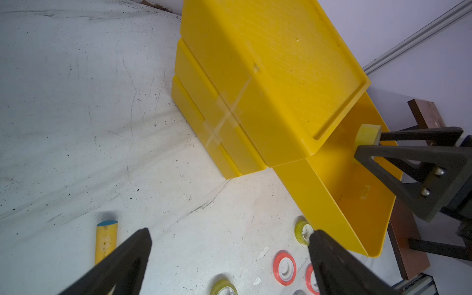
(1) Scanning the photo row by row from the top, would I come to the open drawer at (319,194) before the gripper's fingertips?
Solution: Yes.
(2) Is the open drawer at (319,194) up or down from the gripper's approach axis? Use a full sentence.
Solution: In the gripper's own frame, pointing straight at the open drawer at (319,194) requires the gripper to move down.
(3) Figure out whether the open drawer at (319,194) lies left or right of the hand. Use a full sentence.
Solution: From the hand's current position, the open drawer at (319,194) is to the right.
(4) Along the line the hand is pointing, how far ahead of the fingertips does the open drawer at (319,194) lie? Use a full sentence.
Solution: The along-axis distance from the fingertips to the open drawer at (319,194) works out to 8 centimeters.
